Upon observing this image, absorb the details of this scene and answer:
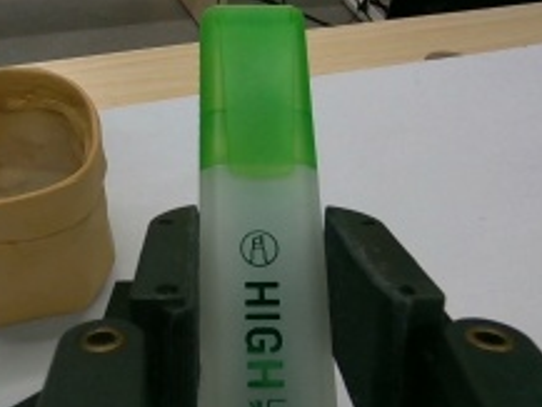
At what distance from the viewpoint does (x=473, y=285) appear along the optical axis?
0.27 metres

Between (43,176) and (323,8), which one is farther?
(323,8)

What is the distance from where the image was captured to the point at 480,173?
0.33 m

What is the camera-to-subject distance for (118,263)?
24.1cm

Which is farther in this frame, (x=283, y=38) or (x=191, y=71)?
(x=191, y=71)

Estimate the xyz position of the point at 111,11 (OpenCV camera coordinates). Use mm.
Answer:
(-553, -664, 1837)

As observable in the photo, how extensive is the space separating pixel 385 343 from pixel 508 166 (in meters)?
0.30

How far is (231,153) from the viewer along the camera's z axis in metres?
0.10

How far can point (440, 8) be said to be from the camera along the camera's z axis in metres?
1.46

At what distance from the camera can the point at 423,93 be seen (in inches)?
15.25

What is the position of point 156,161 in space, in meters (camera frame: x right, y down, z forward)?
(-0.064, -0.023, 0.295)

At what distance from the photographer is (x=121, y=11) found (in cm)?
184.7

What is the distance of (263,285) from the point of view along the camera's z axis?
0.289ft

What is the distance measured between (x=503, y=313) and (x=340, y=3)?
6.244 feet

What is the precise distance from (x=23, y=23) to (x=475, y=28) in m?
1.60

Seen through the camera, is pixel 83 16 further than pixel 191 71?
Yes

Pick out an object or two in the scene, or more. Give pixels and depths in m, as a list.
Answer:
- highlighter (256, 290): 0.088 m
